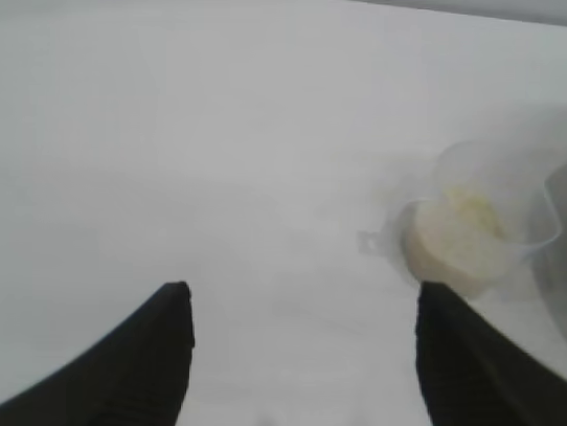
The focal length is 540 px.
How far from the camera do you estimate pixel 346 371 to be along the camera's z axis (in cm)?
29.3

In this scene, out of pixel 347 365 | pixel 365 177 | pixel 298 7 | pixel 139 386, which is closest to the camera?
pixel 139 386

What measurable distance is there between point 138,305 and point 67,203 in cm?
8.1

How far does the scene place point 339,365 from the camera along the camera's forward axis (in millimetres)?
294

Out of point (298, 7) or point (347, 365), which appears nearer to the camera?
point (347, 365)

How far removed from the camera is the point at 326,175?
368 mm

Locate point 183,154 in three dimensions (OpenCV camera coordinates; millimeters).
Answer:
(-66, -39, 362)

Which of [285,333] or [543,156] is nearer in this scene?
[285,333]

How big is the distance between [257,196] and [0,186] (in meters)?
0.153

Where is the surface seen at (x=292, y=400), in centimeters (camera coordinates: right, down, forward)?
(0.5, 9.6, 28.0)

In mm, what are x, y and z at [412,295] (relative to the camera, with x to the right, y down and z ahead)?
(78, 50, 324)

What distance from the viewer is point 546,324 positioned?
0.324 meters

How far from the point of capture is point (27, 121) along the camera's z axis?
361 millimetres

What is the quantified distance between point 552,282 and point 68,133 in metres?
0.328

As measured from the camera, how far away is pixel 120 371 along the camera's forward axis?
85 mm

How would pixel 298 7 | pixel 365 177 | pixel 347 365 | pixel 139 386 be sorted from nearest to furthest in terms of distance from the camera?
pixel 139 386, pixel 347 365, pixel 365 177, pixel 298 7

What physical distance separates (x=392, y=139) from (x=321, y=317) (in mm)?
155

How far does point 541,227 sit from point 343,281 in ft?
0.469

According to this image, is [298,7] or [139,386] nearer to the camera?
[139,386]

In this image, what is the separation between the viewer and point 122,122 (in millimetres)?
371

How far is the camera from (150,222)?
0.330 m

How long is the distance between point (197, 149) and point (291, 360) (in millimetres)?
156

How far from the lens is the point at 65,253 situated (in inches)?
12.26
